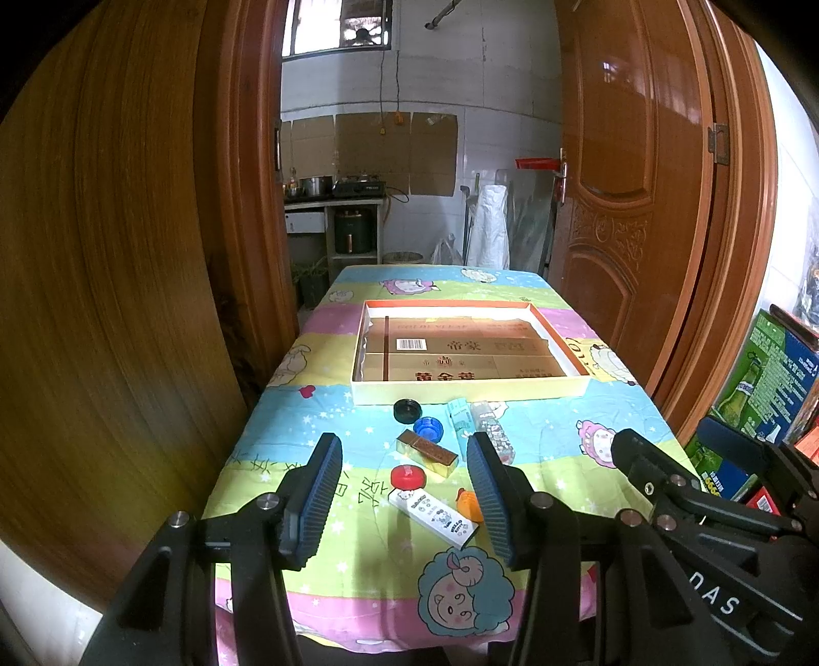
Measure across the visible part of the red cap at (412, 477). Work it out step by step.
True size ≈ 3.1 cm
Opposite edges: (390, 477), (426, 477)
Size in pixels = 426 − 390 = 36 px
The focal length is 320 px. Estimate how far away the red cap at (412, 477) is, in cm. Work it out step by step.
Depth = focal length × true size / size in pixels = 320 × 3.1 / 36 = 27.6 cm
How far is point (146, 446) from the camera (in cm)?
17.1
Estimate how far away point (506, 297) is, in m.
0.648
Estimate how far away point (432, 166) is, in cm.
200.7
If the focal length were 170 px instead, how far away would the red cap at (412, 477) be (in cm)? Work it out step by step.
Depth = focal length × true size / size in pixels = 170 × 3.1 / 36 = 14.6 cm
